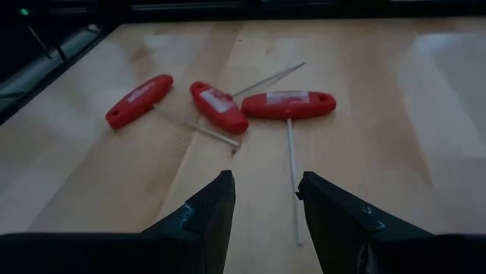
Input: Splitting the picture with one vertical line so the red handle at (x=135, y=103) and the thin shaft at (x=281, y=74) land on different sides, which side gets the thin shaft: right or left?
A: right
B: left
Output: A
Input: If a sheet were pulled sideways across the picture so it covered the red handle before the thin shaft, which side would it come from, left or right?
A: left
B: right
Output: A
